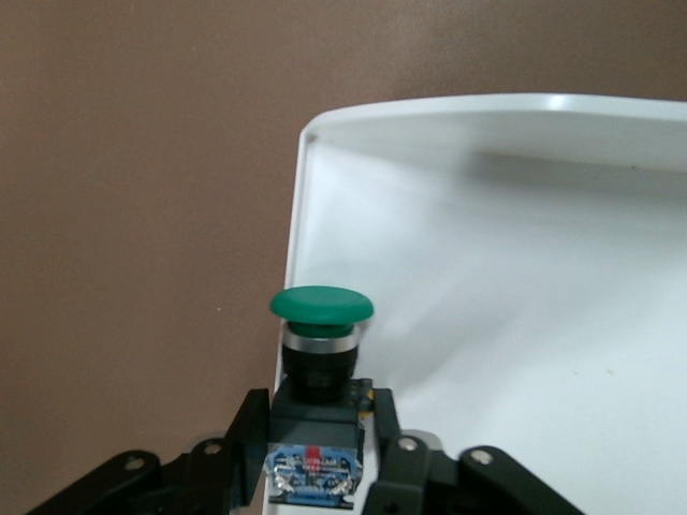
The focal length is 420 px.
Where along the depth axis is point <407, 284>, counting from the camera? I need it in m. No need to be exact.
approximately 0.21 meters
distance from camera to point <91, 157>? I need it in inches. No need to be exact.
approximately 10 inches
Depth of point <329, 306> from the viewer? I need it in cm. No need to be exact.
approximately 15 centimeters
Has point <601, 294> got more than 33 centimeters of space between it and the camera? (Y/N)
N
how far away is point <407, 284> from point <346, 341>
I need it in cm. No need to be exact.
approximately 7 centimeters
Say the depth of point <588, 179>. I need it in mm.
approximately 194 millimeters
